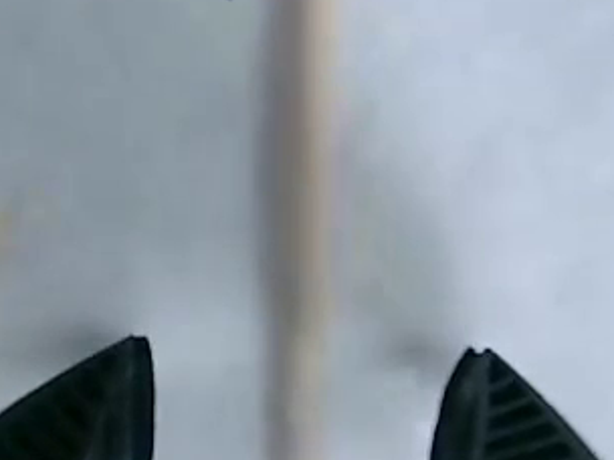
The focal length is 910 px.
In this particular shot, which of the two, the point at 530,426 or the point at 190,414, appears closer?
the point at 530,426

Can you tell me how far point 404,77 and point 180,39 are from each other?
1.19 inches

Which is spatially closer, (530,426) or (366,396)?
(530,426)

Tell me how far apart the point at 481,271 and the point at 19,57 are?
0.071m

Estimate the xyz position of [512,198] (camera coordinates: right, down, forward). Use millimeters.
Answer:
(29, -4, 132)

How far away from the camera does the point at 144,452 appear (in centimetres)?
12.4

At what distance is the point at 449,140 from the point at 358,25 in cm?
2.0

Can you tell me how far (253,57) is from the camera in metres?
0.120

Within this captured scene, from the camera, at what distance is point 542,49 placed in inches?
4.97

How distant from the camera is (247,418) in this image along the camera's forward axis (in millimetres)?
136

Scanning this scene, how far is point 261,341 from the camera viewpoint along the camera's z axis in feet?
0.434

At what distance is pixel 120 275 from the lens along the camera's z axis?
12.6cm

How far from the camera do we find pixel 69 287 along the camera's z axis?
0.125 metres

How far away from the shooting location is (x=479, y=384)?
120 millimetres

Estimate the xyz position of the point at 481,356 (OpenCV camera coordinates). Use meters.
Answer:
(0.024, 0.017, 0.126)

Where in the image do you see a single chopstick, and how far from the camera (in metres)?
(310, 81), 0.122 metres

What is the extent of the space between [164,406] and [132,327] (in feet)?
0.045
